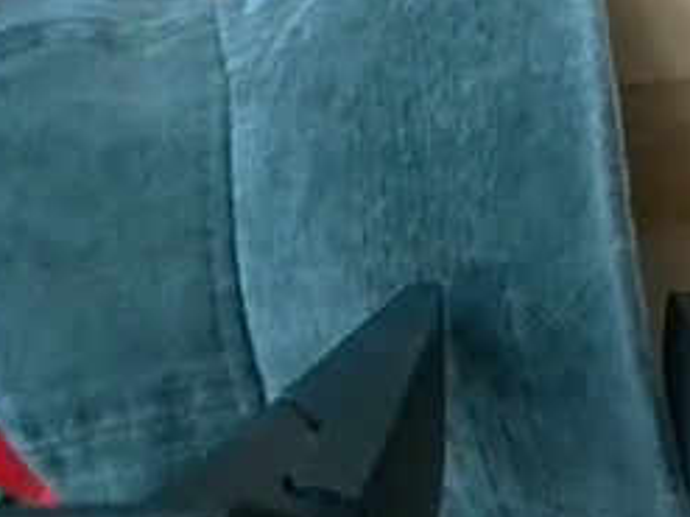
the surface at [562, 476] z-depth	12.1 centimetres
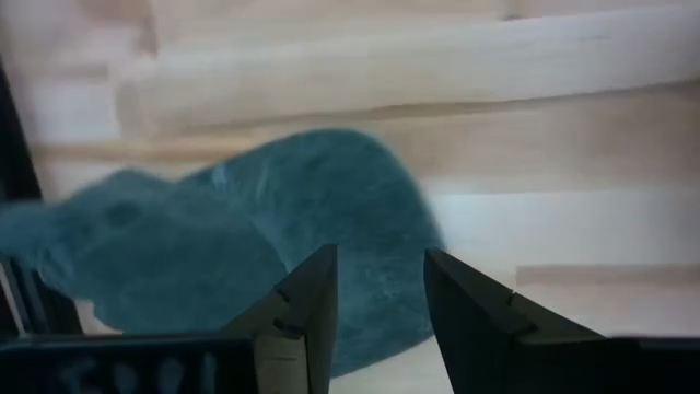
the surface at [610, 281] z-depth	21.2 centimetres
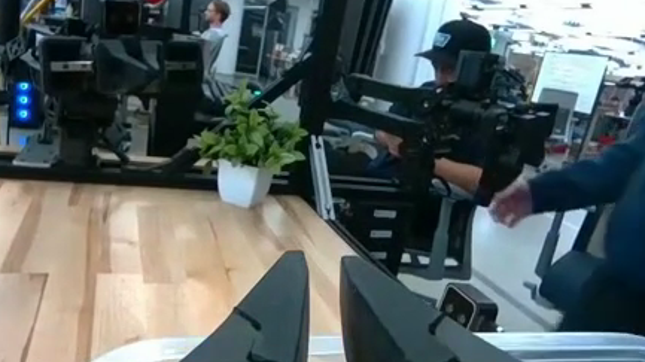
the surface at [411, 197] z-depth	84.5 centimetres
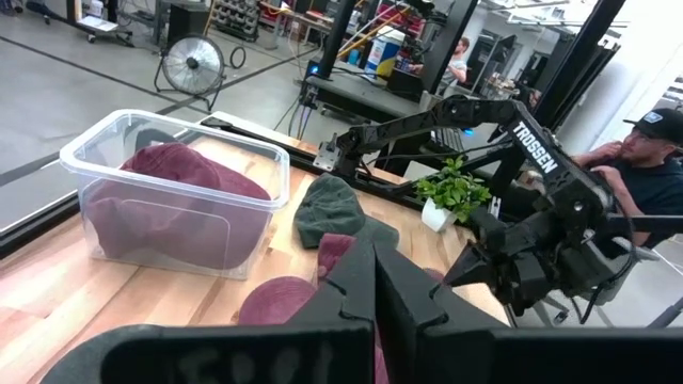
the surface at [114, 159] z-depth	45.6 centimetres
